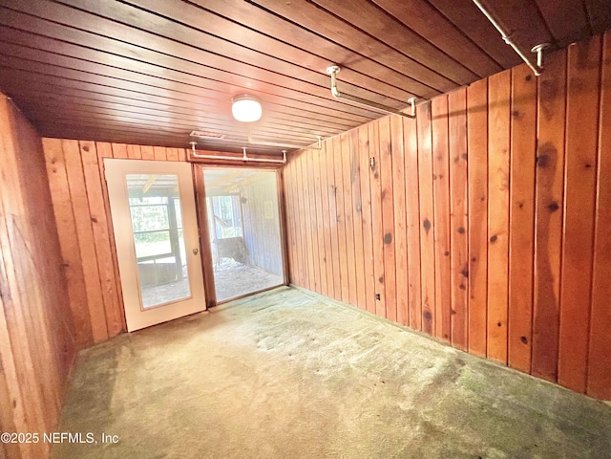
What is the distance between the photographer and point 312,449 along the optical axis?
133cm

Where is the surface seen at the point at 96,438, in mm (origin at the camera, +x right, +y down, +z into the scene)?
(-1258, 1258, 1484)

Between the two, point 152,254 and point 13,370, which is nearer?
point 13,370

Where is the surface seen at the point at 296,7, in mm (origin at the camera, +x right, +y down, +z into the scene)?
(-38, -925, 1026)

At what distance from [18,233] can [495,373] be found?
3332 mm

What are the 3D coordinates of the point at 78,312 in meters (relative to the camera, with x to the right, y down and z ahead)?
(-2.36, 0.86, 2.56)

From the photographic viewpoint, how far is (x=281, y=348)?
2.34 meters

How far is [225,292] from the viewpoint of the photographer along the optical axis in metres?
4.32

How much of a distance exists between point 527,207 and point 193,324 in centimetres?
342

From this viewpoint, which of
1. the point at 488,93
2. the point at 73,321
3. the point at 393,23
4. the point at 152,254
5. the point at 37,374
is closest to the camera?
the point at 393,23

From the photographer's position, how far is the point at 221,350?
238 centimetres

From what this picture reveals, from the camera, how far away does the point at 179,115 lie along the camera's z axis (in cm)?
208

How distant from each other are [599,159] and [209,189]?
6858 millimetres

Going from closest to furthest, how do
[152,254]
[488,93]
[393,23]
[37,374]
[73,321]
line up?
[393,23] < [37,374] < [488,93] < [73,321] < [152,254]

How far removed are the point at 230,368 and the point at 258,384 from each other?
0.36 metres

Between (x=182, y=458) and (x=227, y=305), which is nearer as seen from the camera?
(x=182, y=458)

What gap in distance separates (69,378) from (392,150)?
3509 mm

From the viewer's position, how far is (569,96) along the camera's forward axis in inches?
57.9

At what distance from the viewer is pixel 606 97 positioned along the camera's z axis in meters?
1.36

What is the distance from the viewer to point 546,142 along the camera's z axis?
157 centimetres

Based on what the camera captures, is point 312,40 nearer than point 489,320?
Yes

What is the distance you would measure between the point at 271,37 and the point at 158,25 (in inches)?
19.5

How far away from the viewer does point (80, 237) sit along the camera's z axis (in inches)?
101
